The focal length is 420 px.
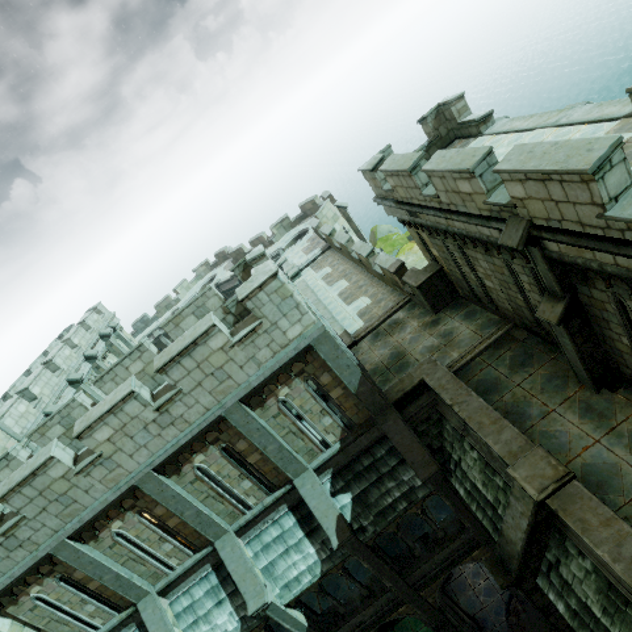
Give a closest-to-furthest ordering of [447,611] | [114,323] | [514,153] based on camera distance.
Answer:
[514,153], [447,611], [114,323]

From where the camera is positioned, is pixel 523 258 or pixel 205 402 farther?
pixel 205 402

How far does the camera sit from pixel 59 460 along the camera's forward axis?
11141 mm

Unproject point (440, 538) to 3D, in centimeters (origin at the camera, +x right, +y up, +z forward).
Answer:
(413, -737, 1385)

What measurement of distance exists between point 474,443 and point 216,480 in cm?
775

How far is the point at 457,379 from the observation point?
12.1 metres

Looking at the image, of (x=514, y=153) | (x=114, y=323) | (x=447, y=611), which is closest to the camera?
(x=514, y=153)

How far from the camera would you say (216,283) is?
44.2 m

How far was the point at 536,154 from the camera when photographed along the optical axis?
7.13 m

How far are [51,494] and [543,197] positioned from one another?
1372 centimetres

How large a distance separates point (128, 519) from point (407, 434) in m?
8.73

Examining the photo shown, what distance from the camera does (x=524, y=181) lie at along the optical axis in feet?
24.3

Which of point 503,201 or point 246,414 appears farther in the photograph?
point 246,414

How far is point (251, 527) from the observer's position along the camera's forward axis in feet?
44.2

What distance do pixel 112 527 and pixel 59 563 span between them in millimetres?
1893

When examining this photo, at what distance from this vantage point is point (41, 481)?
1118 cm

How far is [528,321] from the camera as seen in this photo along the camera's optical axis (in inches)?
478

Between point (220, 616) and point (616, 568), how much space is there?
37.8ft

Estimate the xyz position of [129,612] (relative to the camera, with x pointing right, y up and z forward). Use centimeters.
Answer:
(-599, -953, 1330)

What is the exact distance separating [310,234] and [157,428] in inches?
1074

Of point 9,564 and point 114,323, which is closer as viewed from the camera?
point 9,564

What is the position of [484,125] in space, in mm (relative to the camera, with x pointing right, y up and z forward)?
(5424, 6146, 13708)

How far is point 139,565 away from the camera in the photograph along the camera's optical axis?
13043 millimetres
